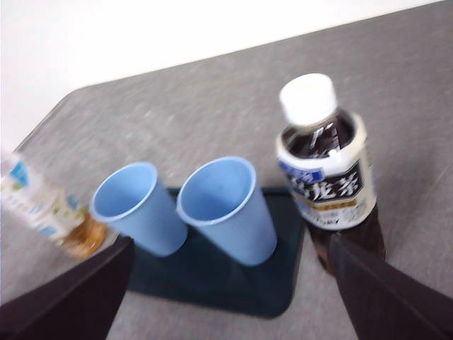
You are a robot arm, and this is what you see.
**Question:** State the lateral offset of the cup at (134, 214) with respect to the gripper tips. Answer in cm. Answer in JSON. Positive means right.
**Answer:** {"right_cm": -10.4}

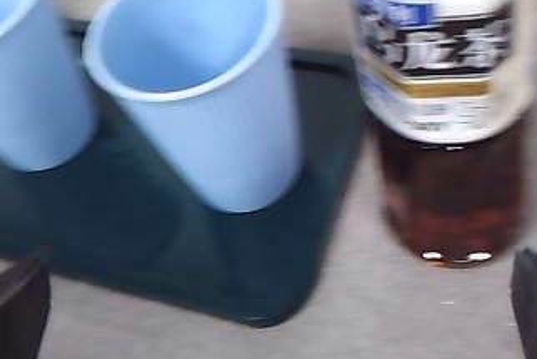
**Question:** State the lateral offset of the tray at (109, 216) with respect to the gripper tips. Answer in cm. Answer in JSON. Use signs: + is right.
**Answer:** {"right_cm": -8.9}

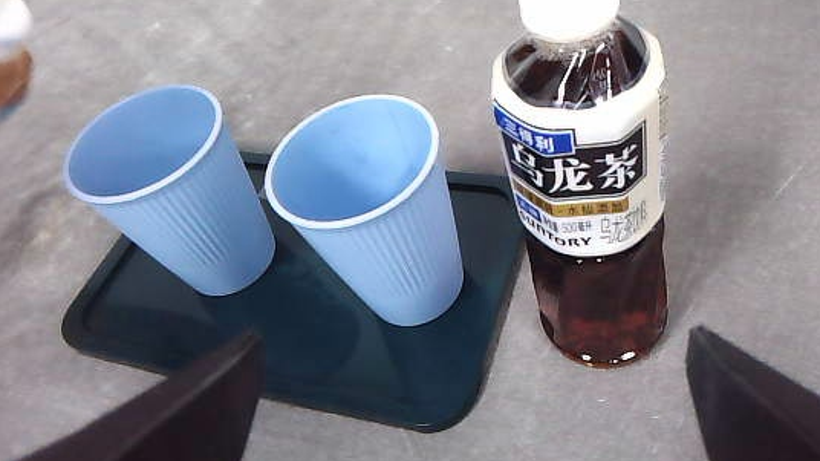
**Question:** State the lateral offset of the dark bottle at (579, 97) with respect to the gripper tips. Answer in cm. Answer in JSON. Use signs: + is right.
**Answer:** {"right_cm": 3.3}

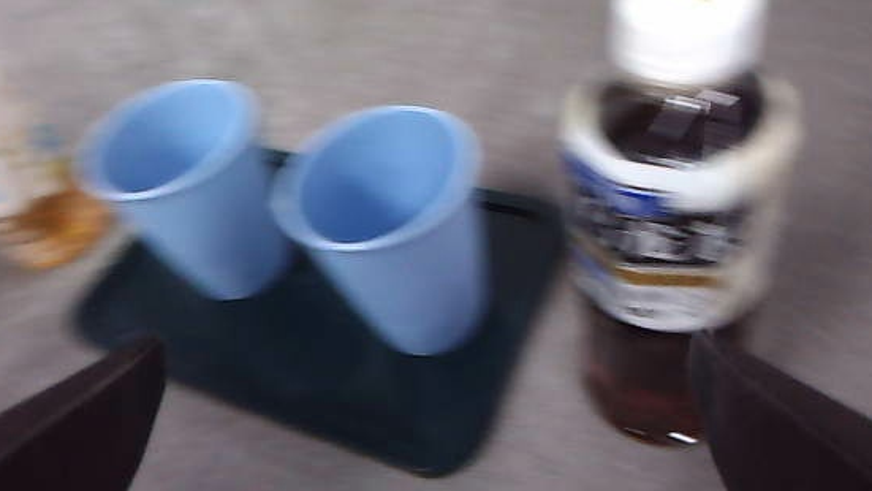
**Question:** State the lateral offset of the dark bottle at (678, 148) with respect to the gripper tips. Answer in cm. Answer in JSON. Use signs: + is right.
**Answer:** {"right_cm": 6.7}

